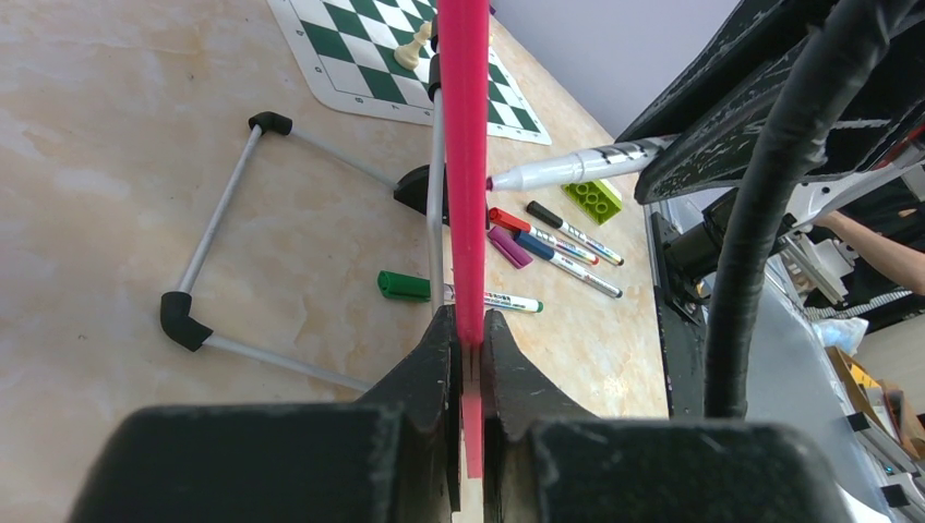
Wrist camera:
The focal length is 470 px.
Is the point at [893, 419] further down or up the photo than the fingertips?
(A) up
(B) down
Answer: B
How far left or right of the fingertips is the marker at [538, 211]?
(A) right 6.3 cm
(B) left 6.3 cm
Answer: A
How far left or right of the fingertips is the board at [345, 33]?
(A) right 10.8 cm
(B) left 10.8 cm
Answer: B
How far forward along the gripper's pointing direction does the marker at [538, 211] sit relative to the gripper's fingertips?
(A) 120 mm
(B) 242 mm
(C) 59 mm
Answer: B
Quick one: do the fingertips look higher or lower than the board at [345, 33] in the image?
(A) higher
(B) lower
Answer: B
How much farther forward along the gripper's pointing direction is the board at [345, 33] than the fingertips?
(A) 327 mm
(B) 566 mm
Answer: A
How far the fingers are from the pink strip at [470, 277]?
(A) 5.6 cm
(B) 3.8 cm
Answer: A
